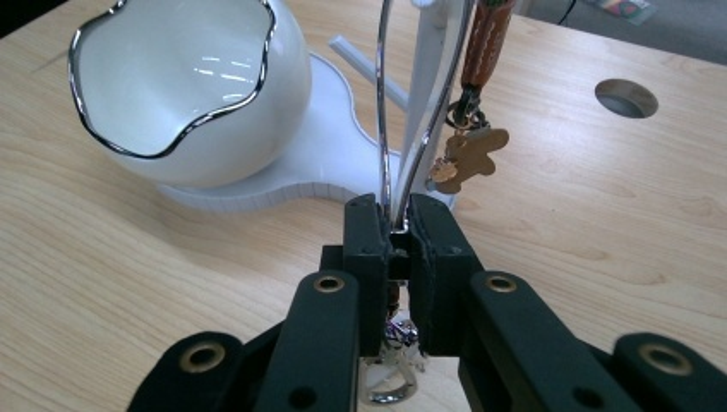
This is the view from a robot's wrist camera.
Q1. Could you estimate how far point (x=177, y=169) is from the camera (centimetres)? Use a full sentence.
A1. Relative to the camera, point (x=177, y=169) sits at a depth of 19.2 centimetres.

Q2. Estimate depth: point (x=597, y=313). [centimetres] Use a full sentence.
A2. Point (x=597, y=313) sits 21.2 centimetres from the camera.

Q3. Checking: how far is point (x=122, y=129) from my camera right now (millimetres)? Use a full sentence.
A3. The camera sees point (x=122, y=129) at a depth of 227 millimetres.

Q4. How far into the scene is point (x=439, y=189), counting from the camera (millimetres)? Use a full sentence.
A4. Along the camera's viewing axis, point (x=439, y=189) is 229 millimetres out.

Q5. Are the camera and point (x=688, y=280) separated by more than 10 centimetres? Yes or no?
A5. yes

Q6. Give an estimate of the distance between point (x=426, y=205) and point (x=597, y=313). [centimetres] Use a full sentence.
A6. Point (x=597, y=313) lies at a distance from point (x=426, y=205) of about 16.6 centimetres.

